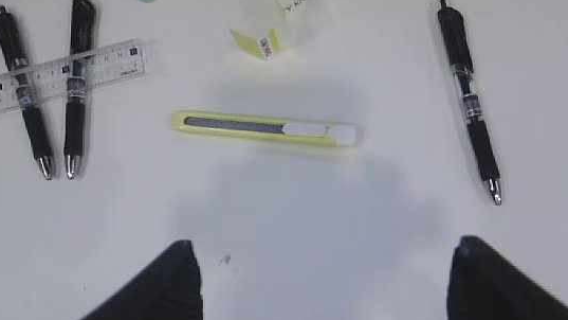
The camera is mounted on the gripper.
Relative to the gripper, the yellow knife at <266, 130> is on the left.
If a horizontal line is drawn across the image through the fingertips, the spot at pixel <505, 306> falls below it.
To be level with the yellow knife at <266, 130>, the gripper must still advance 8.7 inches.
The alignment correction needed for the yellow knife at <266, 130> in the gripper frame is 1.3 inches to the left and 2.4 inches down.
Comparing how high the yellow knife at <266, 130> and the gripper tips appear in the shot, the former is higher.
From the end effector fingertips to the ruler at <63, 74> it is 12.6 inches.
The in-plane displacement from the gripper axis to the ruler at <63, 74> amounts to 7.0 inches to the left and 1.4 inches down.
